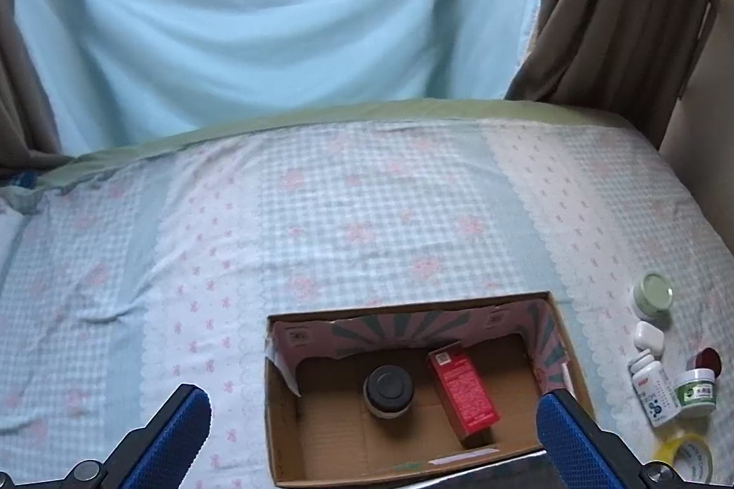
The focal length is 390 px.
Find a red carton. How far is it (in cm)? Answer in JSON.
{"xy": [467, 404], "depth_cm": 39.8}
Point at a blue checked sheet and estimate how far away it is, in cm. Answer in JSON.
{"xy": [44, 321], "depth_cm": 46.3}
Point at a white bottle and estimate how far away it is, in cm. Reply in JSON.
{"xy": [653, 387], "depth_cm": 40.8}
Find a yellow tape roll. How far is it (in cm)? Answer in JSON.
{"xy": [688, 452], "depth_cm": 37.1}
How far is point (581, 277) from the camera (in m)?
0.540
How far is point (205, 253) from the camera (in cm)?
54.2
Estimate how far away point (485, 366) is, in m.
0.461
